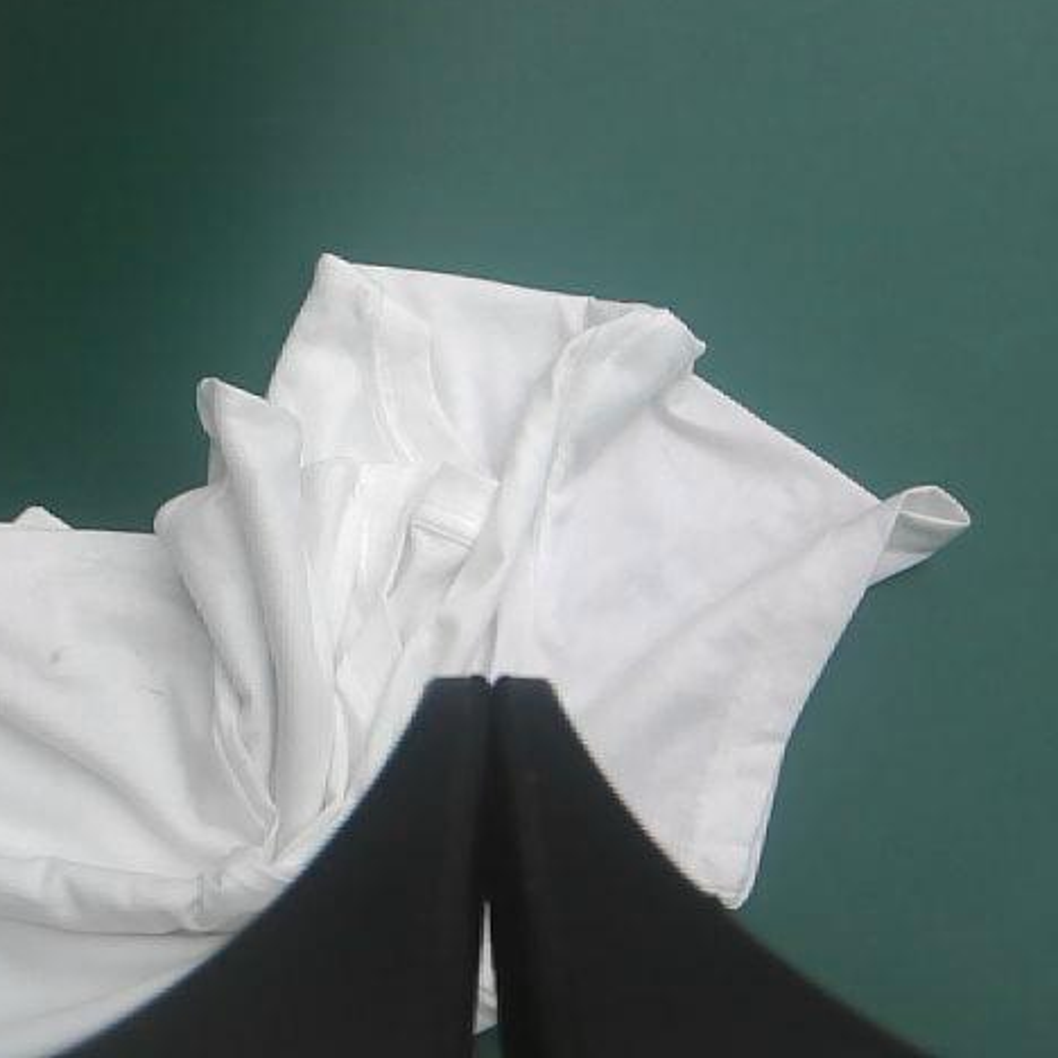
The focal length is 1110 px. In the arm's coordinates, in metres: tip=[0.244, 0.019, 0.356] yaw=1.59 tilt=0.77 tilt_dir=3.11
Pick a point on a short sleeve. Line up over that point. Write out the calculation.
Short sleeve: at (774, 584)
Spot straight below the gripper: (429, 880)
Error right in the image ≈ 0.123 m
Error up in the image ≈ 0.105 m
Image right, in the arm's axes = (cos(yaw), sin(yaw)) = (cos(1.59), sin(1.59)) = (-0.019, 1.000)
Image up, in the arm's axes = (-sin(yaw), cos(yaw)) = (-1.000, -0.019)
Move = error right * image right + error up * image up = 0.123 * (-0.019, 1.000) + 0.105 * (-1.000, -0.019) = (-0.107, 0.121) m
Target = tip + move = (0.244, 0.019) + (-0.107, 0.121) = (0.137, 0.140) m
Distance to move = sqrt((-0.107)^2 + 0.121^2) = 0.162 m
Already lined up (within 0.02 m)? 0.162 >= 0.02, so no
